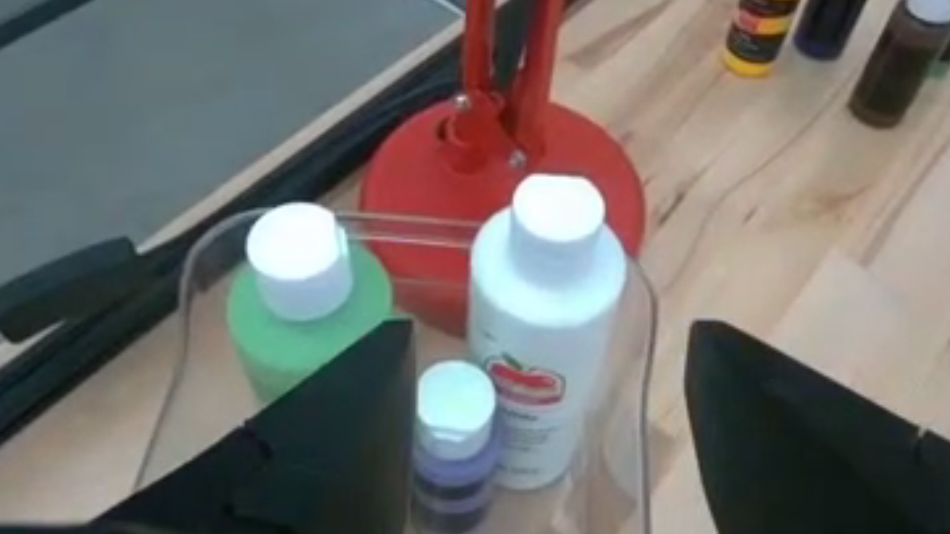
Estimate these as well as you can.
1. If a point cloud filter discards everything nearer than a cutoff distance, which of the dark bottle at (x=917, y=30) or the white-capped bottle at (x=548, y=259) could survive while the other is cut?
the dark bottle
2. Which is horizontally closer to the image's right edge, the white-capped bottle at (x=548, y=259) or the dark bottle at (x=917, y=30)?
the dark bottle
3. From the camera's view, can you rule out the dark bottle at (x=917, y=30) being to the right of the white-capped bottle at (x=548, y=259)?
no
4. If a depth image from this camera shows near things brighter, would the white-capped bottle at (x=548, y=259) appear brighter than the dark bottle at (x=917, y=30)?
yes
